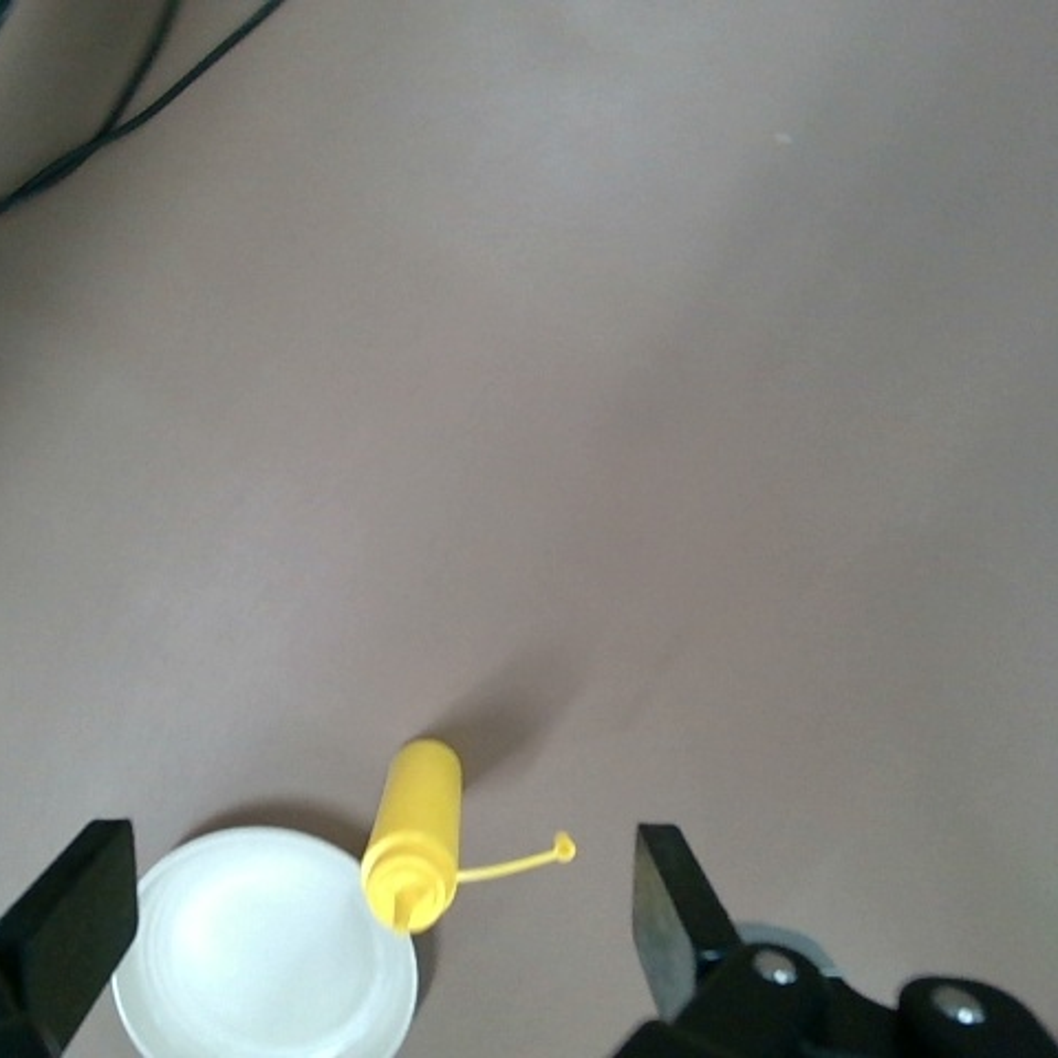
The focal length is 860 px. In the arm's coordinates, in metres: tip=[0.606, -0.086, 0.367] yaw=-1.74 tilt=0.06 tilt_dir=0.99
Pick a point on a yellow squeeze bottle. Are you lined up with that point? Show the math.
Yellow squeeze bottle: at (413, 871)
Spot straight below the gripper: (459, 573)
Error right in the picture ~ -0.019 m
Error up in the picture ~ -0.129 m
Picture right, in the arm's axes = (cos(yaw), sin(yaw)) = (cos(-1.74), sin(-1.74)) = (-0.168, -0.986)
Picture up, in the arm's axes = (-sin(yaw), cos(yaw)) = (0.986, -0.168)
Move = error right * picture right + error up * picture up = -0.019 * (-0.168, -0.986) + (-0.129) * (0.986, -0.168) = (-0.124, 0.040) m
Goal = tip + move = (0.606, -0.086) + (-0.124, 0.040) = (0.482, -0.046) m
Length of the move = sqrt((-0.124)**2 + 0.040**2) = 0.130 m
Lined up (within 0.02 m)? 0.130 >= 0.02, so no
